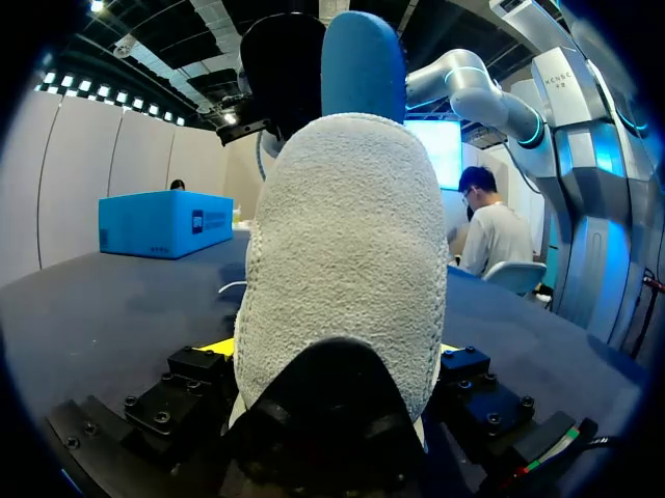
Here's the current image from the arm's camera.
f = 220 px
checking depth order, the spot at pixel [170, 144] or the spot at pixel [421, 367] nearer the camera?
spot at pixel [421, 367]

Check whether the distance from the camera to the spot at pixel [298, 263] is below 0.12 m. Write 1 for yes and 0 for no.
1

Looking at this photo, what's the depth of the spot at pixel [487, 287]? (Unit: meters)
0.333

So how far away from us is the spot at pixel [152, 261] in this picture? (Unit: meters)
0.328

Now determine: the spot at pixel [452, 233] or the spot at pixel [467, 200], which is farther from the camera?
spot at pixel [452, 233]

